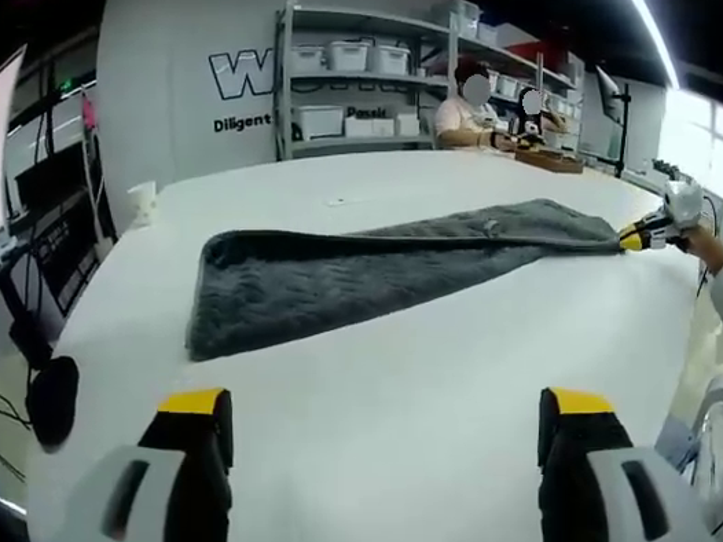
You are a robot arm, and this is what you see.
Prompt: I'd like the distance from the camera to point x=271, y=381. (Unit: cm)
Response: Around 20.0 centimetres.

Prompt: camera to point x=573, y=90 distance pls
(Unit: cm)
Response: Around 316.4 centimetres.

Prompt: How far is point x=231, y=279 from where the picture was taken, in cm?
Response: Around 29.4 centimetres.

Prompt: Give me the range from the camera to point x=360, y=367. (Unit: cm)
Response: Around 21.2 centimetres.

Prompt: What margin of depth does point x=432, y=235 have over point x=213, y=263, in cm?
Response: Around 8.2 centimetres.

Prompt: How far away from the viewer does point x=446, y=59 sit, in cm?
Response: Around 249.2 centimetres.

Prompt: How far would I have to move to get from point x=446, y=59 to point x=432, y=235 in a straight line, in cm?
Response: Around 320.3 centimetres.

